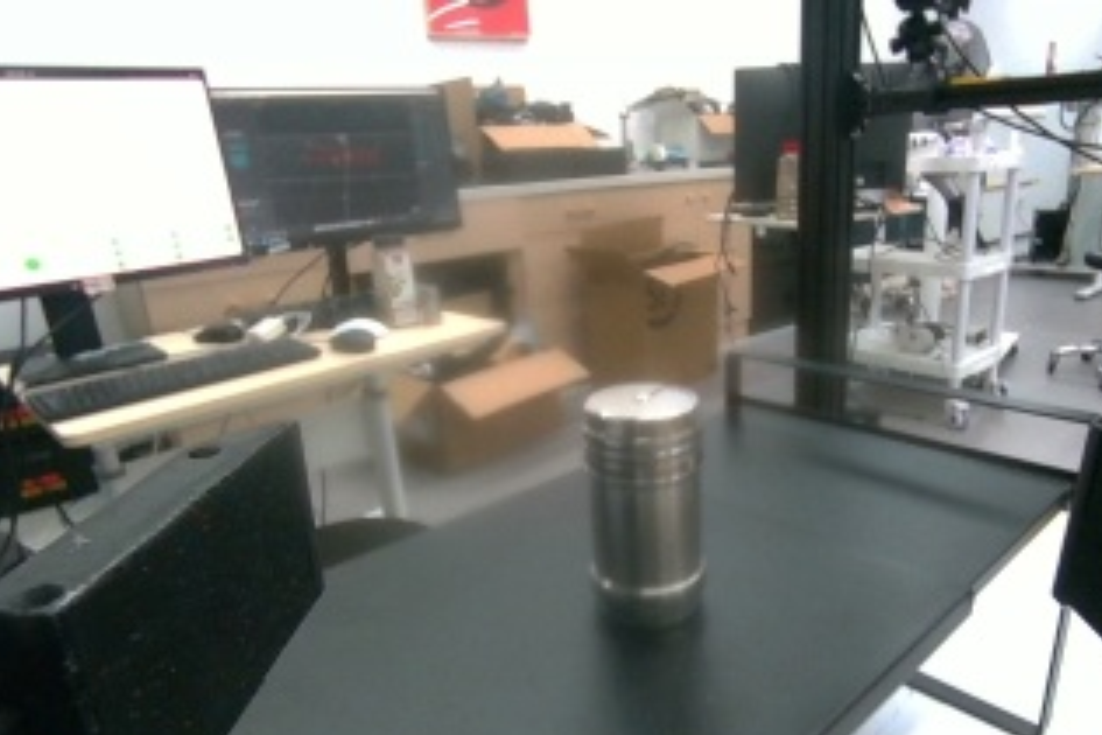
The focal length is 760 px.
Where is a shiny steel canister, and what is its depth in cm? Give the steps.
Location: (641, 432)
Edge pixels: (640, 383), (646, 624)
Span in the image = √((646 − 640)² + (624 − 383)²) = 241 px
Actual span ≈ 8.4 cm
Distance = focal length × actual span ÷ span in the image = 760 × 8.4 ÷ 241 = 26.5 cm
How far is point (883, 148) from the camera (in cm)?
226.7
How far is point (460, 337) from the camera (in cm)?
145.4
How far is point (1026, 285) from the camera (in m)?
4.481
